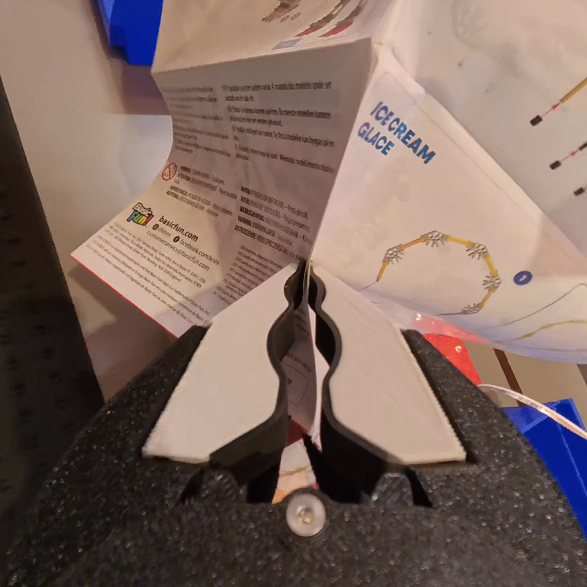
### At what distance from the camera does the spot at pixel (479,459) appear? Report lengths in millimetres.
Depth: 61 mm.

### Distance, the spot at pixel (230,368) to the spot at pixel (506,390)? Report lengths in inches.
16.9 in or so.

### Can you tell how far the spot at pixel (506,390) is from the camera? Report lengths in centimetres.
39.6 cm.

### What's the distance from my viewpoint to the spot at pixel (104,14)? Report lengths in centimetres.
Approximately 36.9 cm.

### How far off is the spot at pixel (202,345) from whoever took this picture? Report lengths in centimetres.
9.0 cm, roughly.

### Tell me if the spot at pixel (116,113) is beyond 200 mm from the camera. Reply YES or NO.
YES

